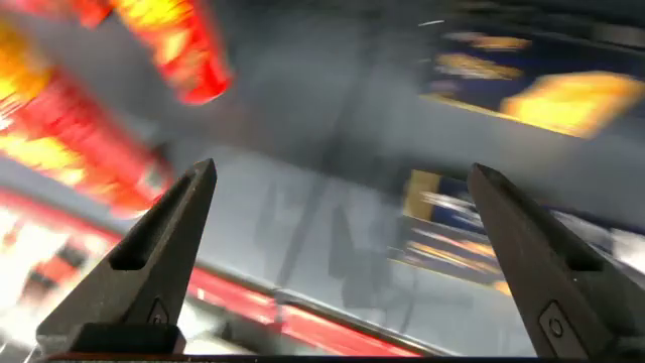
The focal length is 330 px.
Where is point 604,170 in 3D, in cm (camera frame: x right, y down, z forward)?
(29.5, -1.0, 34.0)

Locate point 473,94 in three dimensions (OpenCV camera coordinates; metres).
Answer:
(0.170, -0.097, 0.366)

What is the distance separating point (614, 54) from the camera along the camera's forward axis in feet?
0.912

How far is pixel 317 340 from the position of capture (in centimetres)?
31.1

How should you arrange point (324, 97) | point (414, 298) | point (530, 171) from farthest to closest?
1. point (324, 97)
2. point (530, 171)
3. point (414, 298)

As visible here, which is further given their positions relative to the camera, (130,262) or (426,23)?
(426,23)

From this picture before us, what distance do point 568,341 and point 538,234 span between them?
0.025m

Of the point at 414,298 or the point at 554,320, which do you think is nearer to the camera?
the point at 554,320

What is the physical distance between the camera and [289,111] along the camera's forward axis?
395 millimetres

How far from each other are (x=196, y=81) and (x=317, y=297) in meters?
0.271

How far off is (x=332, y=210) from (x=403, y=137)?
0.391 ft

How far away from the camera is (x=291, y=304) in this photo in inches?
11.74

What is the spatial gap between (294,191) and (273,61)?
192mm

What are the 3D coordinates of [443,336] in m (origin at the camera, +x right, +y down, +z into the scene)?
(0.104, 0.131, 0.277)

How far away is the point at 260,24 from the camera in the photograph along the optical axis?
1.451 ft

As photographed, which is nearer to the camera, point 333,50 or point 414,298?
point 414,298

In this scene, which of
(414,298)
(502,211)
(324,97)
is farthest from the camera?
(324,97)

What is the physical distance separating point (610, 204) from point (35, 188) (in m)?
0.613

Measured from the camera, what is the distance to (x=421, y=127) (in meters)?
0.377

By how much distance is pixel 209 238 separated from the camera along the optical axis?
330 millimetres

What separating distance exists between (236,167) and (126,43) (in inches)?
10.98

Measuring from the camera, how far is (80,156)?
0.785 ft

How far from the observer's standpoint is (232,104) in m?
0.404
